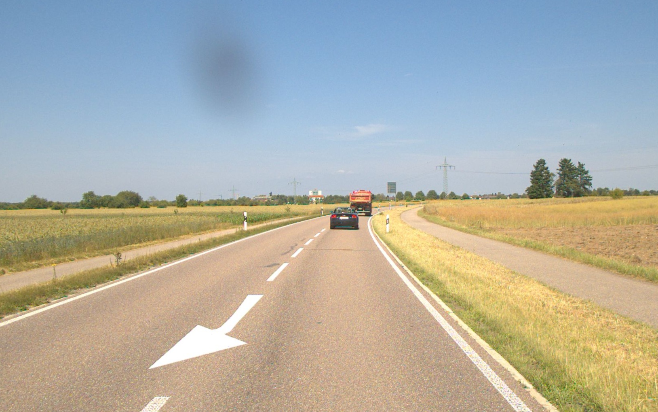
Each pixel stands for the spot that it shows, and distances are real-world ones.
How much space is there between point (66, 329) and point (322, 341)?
125 inches

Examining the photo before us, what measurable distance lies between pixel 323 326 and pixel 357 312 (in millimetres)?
1220

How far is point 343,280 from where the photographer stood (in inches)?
518

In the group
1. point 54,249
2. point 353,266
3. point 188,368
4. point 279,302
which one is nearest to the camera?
point 188,368

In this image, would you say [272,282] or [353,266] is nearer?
[272,282]

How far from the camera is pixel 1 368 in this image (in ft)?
20.1

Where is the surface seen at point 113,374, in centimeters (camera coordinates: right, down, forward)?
(-195, 145, 596)

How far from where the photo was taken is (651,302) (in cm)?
1214

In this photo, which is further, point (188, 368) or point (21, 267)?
point (21, 267)

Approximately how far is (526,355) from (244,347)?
2.93 metres

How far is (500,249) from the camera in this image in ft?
84.8

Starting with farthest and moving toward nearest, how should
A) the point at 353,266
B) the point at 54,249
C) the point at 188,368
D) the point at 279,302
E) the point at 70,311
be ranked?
the point at 54,249 → the point at 353,266 → the point at 279,302 → the point at 70,311 → the point at 188,368

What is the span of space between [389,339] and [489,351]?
1.14 metres

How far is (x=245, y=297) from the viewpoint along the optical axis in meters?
10.8

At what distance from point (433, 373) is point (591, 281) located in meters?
11.0

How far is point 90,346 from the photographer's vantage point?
23.1 feet

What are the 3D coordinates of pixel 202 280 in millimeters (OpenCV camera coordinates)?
(-2515, 1413, 13077)

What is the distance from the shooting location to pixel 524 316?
8.70 m

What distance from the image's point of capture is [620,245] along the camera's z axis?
28015 mm

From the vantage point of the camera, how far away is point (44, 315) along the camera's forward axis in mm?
8902

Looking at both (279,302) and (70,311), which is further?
(279,302)

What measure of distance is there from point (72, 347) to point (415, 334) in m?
3.83

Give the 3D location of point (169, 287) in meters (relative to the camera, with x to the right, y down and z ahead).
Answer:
(-2.89, 1.41, 11.93)
